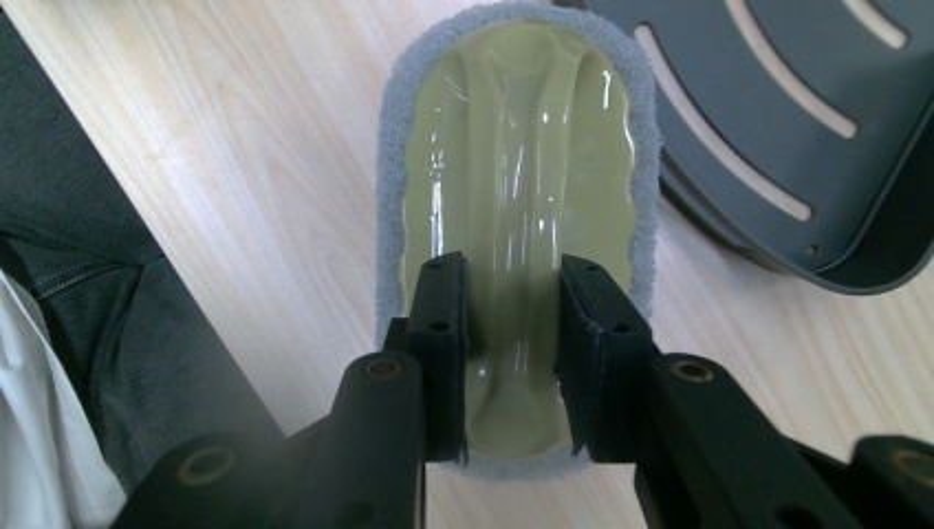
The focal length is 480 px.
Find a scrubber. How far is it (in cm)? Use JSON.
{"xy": [516, 184], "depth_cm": 9.3}
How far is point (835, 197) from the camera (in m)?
0.219
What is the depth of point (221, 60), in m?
0.220
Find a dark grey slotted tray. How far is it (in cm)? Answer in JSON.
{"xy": [858, 179], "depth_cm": 21.8}
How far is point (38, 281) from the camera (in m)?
0.295
